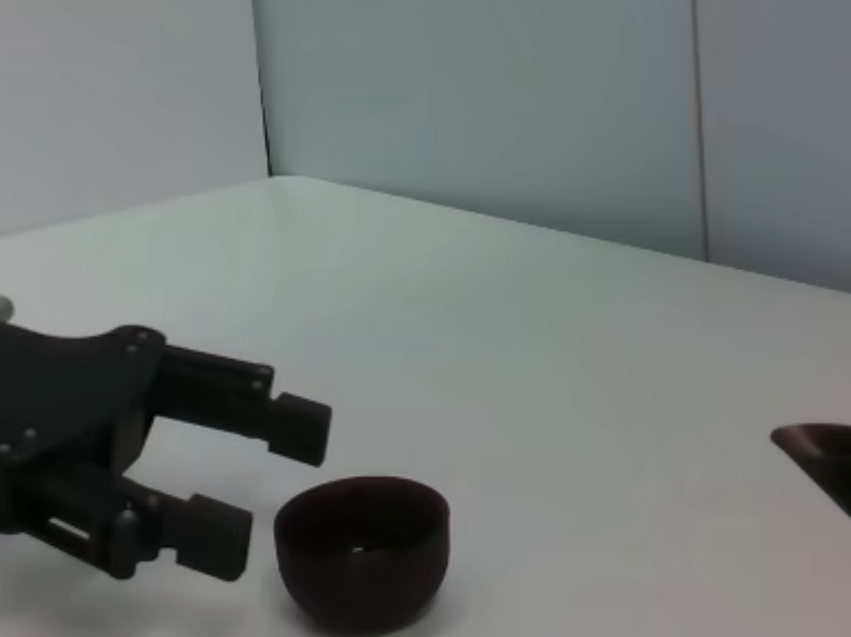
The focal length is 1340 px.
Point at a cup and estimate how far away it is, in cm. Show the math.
Location: (364, 546)
Edge pixels: (277, 556), (448, 556)
Apparent size = 448 - 277 = 171 px
Physical size ≈ 4.9 cm
Distance = focal length × physical size / apparent size = 1340 × 4.9 / 171 = 38.4 cm
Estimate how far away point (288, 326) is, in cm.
65.7
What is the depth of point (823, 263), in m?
0.672
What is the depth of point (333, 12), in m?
0.927
